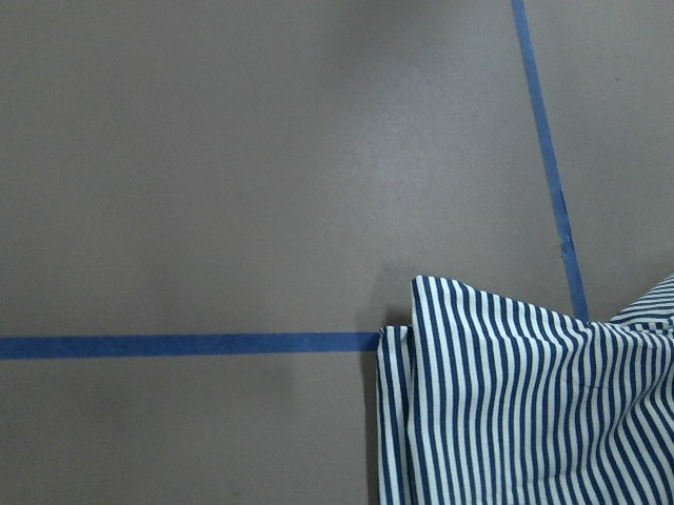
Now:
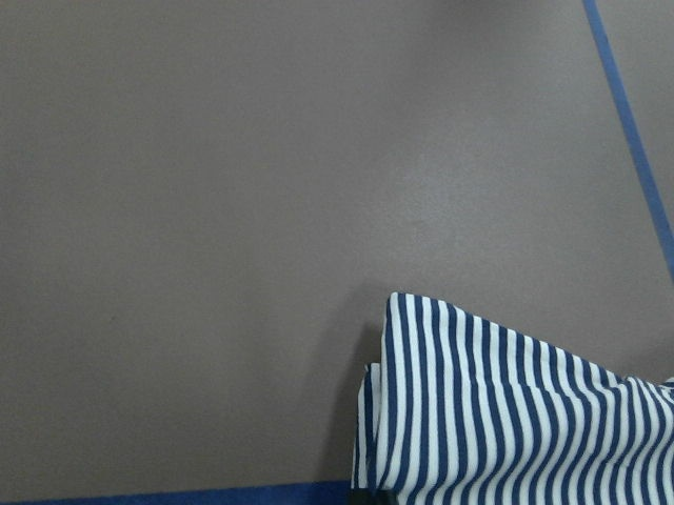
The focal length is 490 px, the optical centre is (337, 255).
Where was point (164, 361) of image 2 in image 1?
[145, 247]
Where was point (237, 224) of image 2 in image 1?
[202, 147]
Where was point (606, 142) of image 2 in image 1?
[510, 92]
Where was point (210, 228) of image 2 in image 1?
[180, 150]
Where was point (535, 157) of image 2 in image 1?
[449, 102]
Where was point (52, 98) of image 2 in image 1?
[50, 41]
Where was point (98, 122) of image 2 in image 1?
[88, 62]
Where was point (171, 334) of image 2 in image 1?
[149, 228]
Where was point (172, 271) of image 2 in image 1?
[150, 182]
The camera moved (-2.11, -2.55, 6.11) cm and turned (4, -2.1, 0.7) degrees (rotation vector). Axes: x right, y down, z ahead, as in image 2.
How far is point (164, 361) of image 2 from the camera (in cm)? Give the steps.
Same point in image 1: (145, 247)
Lens distortion: small
With the camera's turn undone = (145, 247) rotated by (-4, 2.1, -0.7) degrees = (165, 283)
Disparity in y = 283 - 361 = -78 px
Pixels from centre = 283 - 255 = 28 px
Depth = (focal length × move down - pixels from centre × move ahead) / disparity = (490 × (-2.55) - 28 × 6.11) / (-78) = (-1249.5 - 171.08) / (-78) = -1420.58 / (-78) = 18.2 cm
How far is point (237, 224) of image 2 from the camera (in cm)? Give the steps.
Same point in image 1: (202, 147)
Lens distortion: small
With the camera's turn undone = (202, 147) rotated by (-4, 2.1, -0.7) degrees = (222, 185)
Disparity in y = 185 - 224 = -39 px
Pixels from centre = 185 - 255 = -70 px
Depth = (focal length × move down - pixels from centre × move ahead) / disparity = (490 × (-2.55) - (-70) × 6.11) / (-39) = (-1249.5 - (-427.7)) / (-39) = -821.8 / (-39) = 21.1 cm
